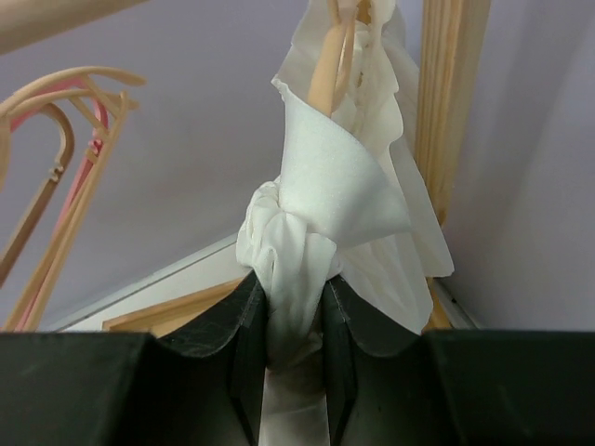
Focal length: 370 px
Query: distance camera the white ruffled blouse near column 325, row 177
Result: 13.7 cm
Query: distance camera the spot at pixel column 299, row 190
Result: 13.6 cm
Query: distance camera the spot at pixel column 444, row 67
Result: 23.2 cm
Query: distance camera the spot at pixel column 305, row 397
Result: 11.4 cm
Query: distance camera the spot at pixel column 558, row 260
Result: 36.1 cm
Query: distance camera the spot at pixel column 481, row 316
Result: 59.1 cm
